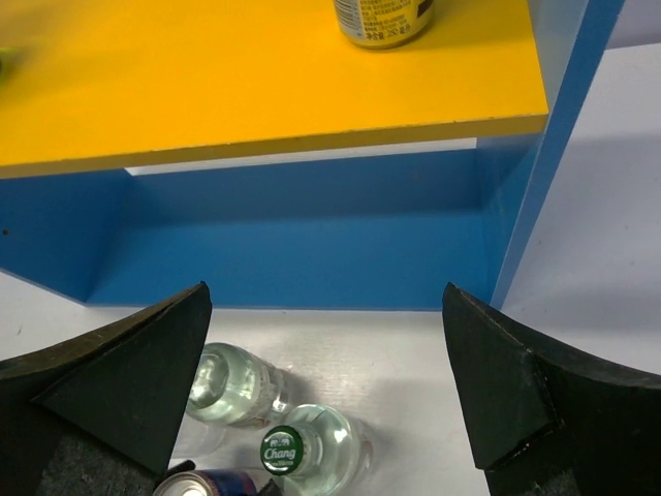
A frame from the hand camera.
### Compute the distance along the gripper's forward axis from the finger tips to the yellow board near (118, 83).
The yellow board near (118, 83) lies ahead of the gripper tips, along the gripper axis, by 160 millimetres.

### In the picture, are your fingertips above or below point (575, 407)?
In the picture, the fingertips are above point (575, 407).

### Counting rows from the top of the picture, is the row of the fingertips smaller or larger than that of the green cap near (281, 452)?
The row number is smaller for the fingertips.

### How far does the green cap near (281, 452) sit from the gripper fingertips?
From the end effector fingertips to the green cap near (281, 452) it is 135 millimetres.

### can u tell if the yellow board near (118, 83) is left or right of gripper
In this image, the yellow board near (118, 83) sits on the gripper's left.

